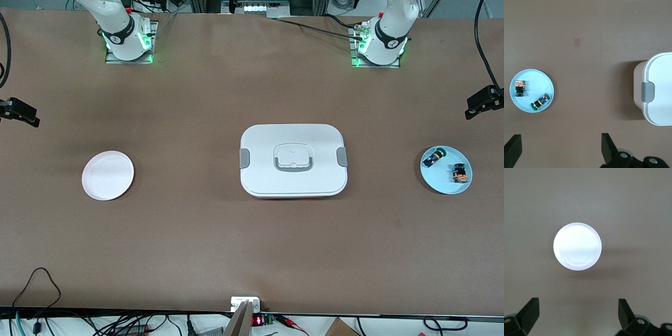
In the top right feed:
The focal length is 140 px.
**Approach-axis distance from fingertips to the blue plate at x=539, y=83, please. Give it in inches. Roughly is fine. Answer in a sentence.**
Looking down the gripper's axis, the fingertips are behind the blue plate at x=539, y=83 by 16 in.

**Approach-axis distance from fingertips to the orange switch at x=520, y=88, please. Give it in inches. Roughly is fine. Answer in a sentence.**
Looking down the gripper's axis, the fingertips are behind the orange switch at x=520, y=88 by 15 in.

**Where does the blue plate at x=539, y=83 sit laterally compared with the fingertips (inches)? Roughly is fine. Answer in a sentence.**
The side offset from the fingertips to the blue plate at x=539, y=83 works out to 5 in to the left.

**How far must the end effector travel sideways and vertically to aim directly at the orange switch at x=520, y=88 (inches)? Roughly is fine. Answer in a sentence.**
To center the orange switch at x=520, y=88 on the tool axis, the gripper moves 8 in to the left and 1 in up.

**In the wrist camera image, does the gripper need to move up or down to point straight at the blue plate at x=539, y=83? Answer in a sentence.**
In the camera picture, the vertical way to aim at the blue plate at x=539, y=83 is up.

